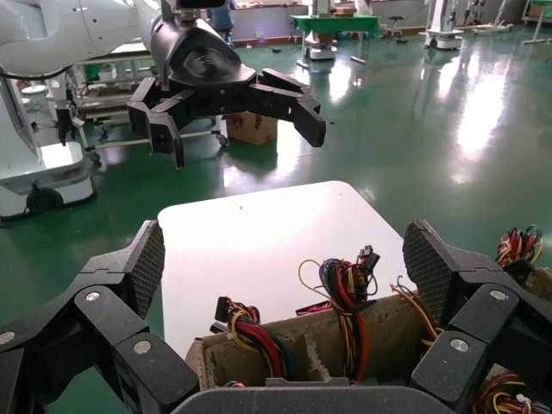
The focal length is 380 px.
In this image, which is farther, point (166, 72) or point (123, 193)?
point (123, 193)

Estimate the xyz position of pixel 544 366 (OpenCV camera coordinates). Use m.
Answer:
(0.066, 0.039, 0.094)

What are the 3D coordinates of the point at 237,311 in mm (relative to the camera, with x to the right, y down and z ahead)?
(-37, 99, 353)

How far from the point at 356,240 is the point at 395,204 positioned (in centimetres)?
120.2

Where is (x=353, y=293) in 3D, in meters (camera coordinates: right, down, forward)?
(0.073, 0.082, 0.359)

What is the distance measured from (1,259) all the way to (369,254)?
5.819 ft

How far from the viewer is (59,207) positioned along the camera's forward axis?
1937 millimetres

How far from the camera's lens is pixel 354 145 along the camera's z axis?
2.640 metres

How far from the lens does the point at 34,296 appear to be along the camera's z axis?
139.9cm

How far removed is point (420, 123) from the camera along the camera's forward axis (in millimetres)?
2966

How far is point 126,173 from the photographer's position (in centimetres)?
229.8

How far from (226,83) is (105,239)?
1604mm

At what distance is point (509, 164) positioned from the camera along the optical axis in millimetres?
2399

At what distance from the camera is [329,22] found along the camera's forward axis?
15.252 feet

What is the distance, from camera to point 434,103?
10.953ft

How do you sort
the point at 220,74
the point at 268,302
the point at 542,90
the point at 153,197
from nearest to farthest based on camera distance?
the point at 220,74 < the point at 268,302 < the point at 153,197 < the point at 542,90

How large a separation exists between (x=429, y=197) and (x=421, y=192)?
5.8 cm

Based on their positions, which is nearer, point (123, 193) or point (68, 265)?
point (68, 265)

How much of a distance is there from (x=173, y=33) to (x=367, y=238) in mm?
676

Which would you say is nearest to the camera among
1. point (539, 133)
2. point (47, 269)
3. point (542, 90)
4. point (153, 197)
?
point (47, 269)

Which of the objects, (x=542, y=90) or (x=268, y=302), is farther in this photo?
(x=542, y=90)

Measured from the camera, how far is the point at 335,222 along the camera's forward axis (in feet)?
3.142

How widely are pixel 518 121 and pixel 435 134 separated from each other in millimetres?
749
